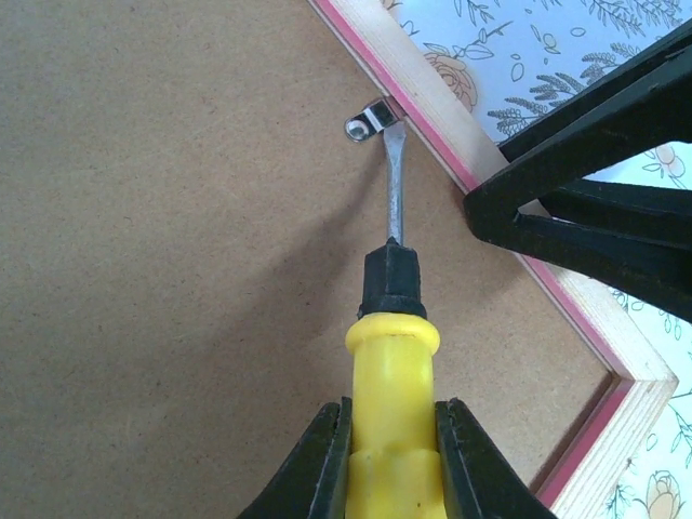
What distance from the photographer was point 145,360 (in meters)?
0.110

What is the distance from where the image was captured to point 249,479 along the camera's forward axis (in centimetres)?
11.1

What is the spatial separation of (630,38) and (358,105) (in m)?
0.139

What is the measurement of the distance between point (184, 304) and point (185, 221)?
0.020m

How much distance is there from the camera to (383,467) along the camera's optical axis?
6.5 centimetres

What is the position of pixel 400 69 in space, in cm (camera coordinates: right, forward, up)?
(1.7, 13.9, 5.7)

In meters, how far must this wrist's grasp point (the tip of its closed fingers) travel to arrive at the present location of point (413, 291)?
0.028

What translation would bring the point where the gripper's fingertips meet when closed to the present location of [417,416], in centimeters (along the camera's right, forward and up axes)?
(0.3, -1.4, 0.7)

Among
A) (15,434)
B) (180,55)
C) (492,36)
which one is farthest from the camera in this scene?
(492,36)

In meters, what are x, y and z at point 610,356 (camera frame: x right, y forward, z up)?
(0.087, 0.146, -0.032)

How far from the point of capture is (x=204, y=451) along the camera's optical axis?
0.110 metres

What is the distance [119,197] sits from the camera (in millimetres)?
114

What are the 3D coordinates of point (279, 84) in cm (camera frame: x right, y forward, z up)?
(-1.8, 13.0, 4.8)

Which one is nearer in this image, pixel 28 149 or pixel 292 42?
pixel 28 149

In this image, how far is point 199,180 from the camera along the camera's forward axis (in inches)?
4.72

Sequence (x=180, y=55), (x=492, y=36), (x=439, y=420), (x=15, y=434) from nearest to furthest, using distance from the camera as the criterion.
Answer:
1. (x=439, y=420)
2. (x=15, y=434)
3. (x=180, y=55)
4. (x=492, y=36)

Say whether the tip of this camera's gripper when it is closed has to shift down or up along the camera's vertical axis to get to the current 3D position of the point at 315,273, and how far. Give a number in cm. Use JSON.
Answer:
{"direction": "up", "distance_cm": 3.1}

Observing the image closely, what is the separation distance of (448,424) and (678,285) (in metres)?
0.069

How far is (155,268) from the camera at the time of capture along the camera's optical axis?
114mm

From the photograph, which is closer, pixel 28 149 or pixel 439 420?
pixel 439 420

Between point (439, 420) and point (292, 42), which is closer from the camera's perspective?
point (439, 420)

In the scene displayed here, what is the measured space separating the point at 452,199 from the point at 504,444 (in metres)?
0.074

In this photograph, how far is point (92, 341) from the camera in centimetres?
10.8

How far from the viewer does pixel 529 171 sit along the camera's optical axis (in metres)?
0.115

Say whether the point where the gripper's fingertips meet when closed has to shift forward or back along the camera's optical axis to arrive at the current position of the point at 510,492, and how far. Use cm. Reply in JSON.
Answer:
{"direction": "back", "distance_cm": 3.8}

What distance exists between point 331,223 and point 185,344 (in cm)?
4.7

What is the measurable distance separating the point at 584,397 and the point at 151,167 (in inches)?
5.63
